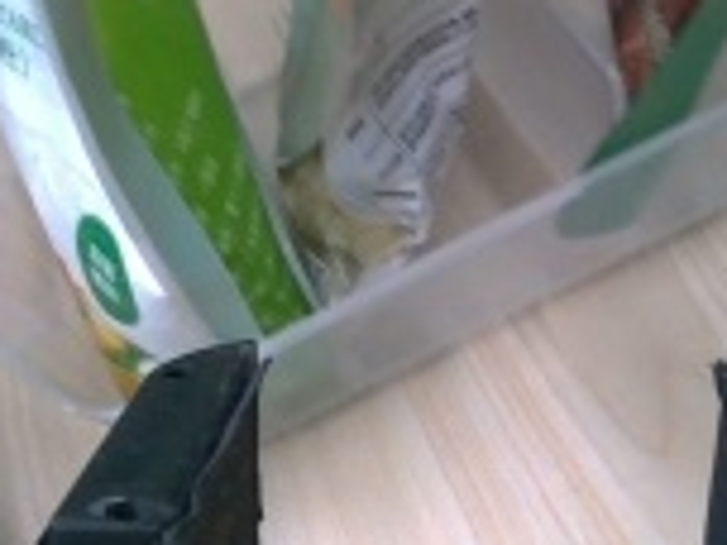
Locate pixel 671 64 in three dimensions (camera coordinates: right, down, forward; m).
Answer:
(0.059, -0.040, 0.201)

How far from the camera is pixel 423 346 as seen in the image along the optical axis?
0.259 m

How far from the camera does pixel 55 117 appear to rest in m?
0.224

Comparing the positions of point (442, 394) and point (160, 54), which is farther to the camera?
point (442, 394)

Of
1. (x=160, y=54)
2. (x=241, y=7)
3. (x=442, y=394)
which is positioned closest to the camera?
(x=160, y=54)

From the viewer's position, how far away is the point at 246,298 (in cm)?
22.5

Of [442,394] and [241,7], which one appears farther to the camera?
[241,7]

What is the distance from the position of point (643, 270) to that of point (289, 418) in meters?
0.098

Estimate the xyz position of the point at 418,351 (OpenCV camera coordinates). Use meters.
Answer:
(0.014, 0.020, 0.261)

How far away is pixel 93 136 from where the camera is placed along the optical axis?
0.579 feet

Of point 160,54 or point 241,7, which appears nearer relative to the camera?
point 160,54

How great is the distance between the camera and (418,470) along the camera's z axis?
0.838ft

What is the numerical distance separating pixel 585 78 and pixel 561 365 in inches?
3.71

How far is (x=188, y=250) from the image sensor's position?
0.201m

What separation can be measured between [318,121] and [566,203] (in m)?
0.056

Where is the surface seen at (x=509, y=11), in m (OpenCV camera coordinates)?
(0.046, -0.081, 0.330)

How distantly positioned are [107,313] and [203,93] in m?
0.053

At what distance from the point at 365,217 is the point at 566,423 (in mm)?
74

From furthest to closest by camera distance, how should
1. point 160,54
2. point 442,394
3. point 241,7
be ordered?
point 241,7, point 442,394, point 160,54

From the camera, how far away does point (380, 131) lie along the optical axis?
226 mm

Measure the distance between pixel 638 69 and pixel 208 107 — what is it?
11.7 centimetres

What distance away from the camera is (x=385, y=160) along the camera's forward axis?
224 mm

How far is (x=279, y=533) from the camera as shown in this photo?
257 millimetres
